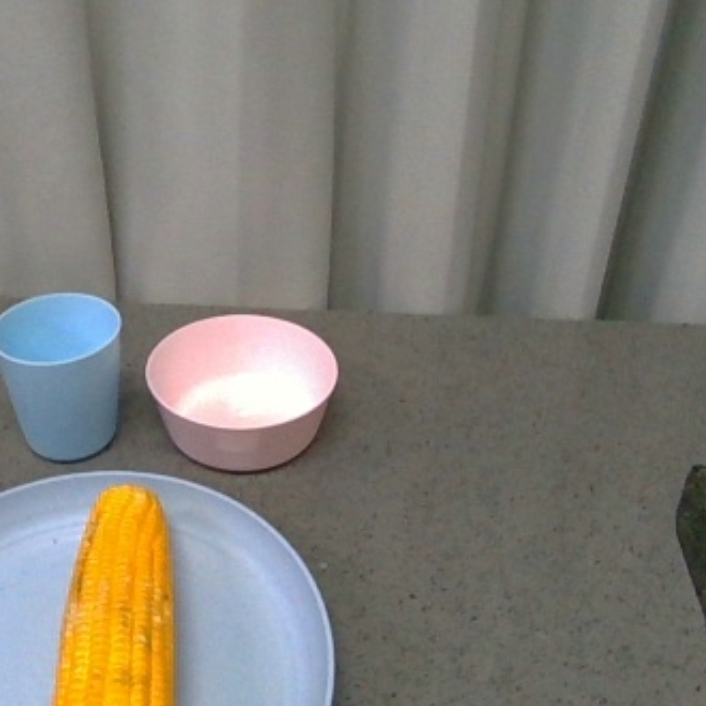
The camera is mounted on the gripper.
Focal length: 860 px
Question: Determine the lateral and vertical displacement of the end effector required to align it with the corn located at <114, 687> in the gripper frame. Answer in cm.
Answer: 5.9 centimetres to the left, 23.4 centimetres down

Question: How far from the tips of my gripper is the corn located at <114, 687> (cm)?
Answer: ~27.8 centimetres

